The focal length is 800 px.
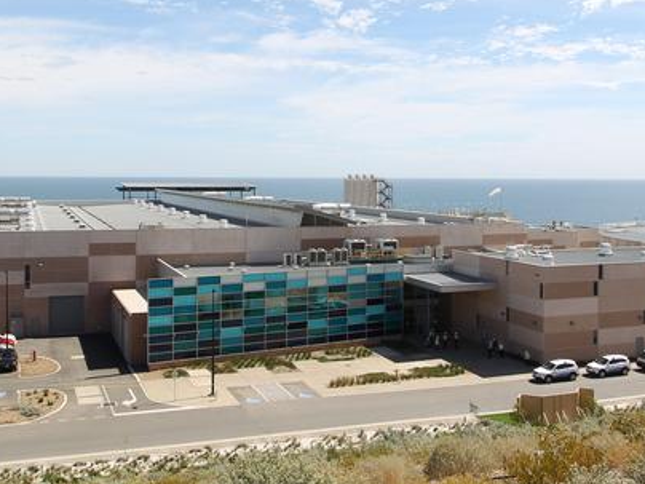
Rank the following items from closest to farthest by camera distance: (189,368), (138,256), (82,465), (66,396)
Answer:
1. (82,465)
2. (66,396)
3. (189,368)
4. (138,256)

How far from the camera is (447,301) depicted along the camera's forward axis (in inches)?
2066

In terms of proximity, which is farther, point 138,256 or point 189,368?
point 138,256

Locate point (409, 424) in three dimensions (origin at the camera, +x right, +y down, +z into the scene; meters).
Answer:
(3.61, 7.61, 33.92)

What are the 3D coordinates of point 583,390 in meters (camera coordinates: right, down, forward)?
(10.94, 6.25, 34.74)

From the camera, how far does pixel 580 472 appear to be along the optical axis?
58.2 feet

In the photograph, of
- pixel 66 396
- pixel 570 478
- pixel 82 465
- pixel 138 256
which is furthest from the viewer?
pixel 138 256

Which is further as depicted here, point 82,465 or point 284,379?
point 284,379

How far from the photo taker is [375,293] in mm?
50450

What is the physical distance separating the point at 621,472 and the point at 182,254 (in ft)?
120

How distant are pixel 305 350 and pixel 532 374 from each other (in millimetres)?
13089

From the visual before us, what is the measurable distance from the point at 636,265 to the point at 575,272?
173 inches

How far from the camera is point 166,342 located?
43.9m

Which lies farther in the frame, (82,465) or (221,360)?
(221,360)

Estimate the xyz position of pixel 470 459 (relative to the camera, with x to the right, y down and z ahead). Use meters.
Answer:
(4.34, 6.43, 24.18)

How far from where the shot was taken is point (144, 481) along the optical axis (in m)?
24.6

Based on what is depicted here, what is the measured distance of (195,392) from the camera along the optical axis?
3877 centimetres

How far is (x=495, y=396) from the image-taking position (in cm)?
3858

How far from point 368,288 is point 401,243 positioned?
34.1 ft

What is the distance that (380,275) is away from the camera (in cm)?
5071

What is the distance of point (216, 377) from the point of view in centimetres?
4167

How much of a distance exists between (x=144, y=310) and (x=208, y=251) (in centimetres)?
1060

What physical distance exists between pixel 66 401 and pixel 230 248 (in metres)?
20.2
